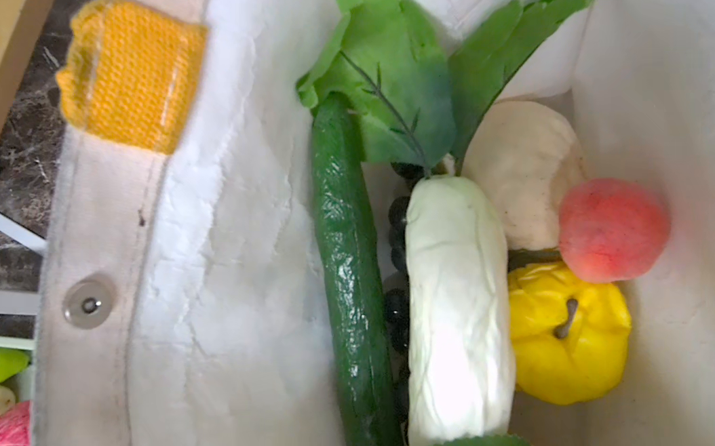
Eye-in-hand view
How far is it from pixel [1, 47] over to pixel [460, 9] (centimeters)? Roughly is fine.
About 18 centimeters.

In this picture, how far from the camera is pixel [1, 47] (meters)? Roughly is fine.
About 0.18 meters.

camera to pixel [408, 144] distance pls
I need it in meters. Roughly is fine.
About 0.20 meters.

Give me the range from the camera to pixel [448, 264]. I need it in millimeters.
About 176 millimeters.

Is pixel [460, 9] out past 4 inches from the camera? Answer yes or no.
Yes.

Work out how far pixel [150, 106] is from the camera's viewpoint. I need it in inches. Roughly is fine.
About 6 inches.

